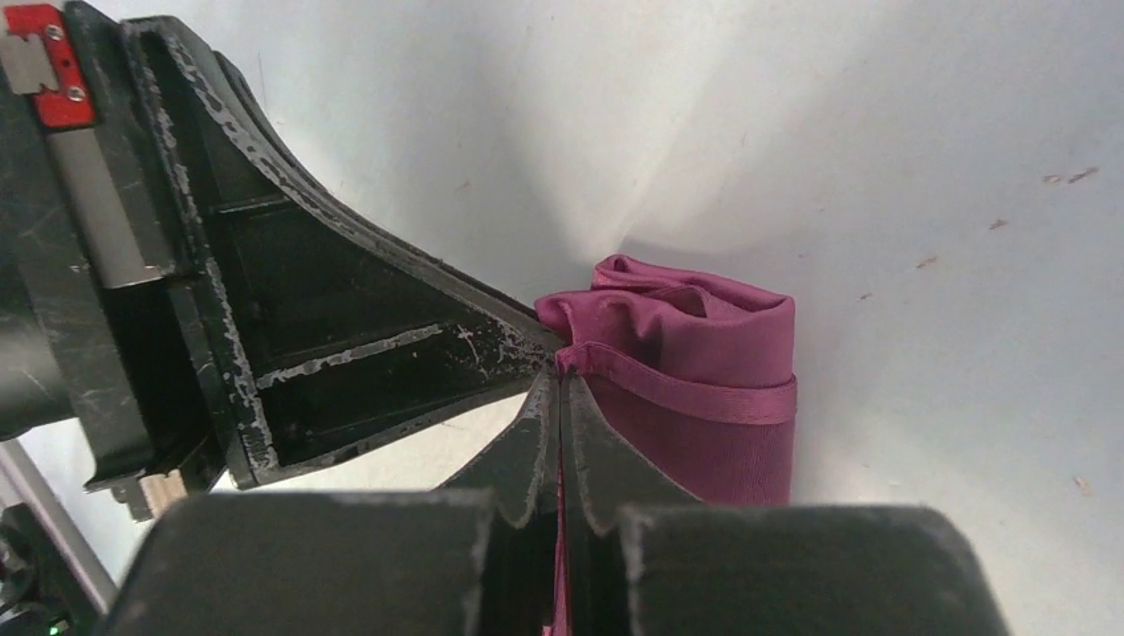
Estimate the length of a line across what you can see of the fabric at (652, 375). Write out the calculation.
True size: about 6.1 cm
Opposite edges: (557, 355), (795, 406)
Size in the image = sqrt((795 - 557)^2 + (406 - 355)^2) = 243 px
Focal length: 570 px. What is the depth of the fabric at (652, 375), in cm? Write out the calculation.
Depth = focal length * true size / size in the image = 570 * 6.1 / 243 = 14.3 cm
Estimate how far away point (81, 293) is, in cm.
10.4
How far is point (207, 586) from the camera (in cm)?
3.0
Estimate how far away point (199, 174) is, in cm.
12.0
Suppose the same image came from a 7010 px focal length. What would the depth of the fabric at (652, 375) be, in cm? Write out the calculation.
Depth = focal length * true size / size in the image = 7010 * 6.1 / 243 = 176.0 cm
